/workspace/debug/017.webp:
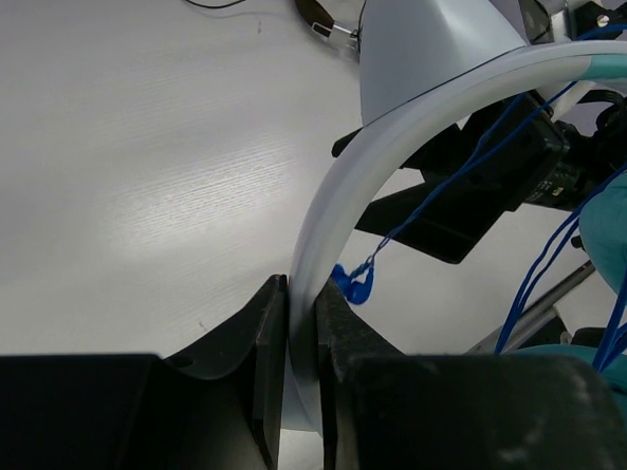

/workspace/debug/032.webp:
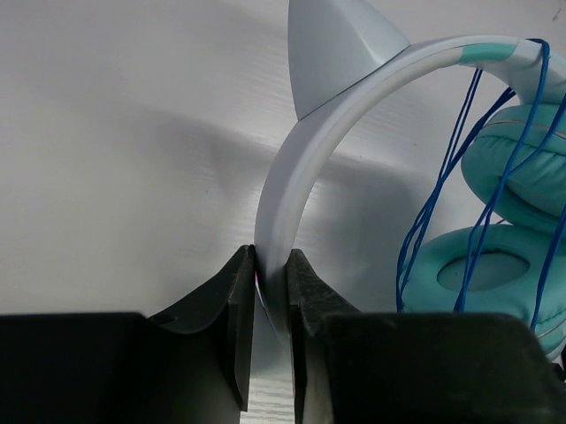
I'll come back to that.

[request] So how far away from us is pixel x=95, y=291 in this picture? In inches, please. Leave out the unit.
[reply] 7.4
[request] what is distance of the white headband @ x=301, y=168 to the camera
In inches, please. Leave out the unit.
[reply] 4.6
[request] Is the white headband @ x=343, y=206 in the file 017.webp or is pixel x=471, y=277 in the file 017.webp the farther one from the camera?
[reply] pixel x=471, y=277 in the file 017.webp
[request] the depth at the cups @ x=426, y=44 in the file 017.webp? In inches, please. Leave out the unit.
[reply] 4.4
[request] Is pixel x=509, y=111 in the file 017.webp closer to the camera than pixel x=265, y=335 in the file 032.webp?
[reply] no
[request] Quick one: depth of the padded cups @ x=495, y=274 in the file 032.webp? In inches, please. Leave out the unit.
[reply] 6.6
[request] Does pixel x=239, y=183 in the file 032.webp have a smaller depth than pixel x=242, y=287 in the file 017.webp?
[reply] yes
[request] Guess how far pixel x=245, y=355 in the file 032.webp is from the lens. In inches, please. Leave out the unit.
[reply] 3.9
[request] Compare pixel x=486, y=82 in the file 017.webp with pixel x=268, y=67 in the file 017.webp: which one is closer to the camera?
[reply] pixel x=486, y=82 in the file 017.webp
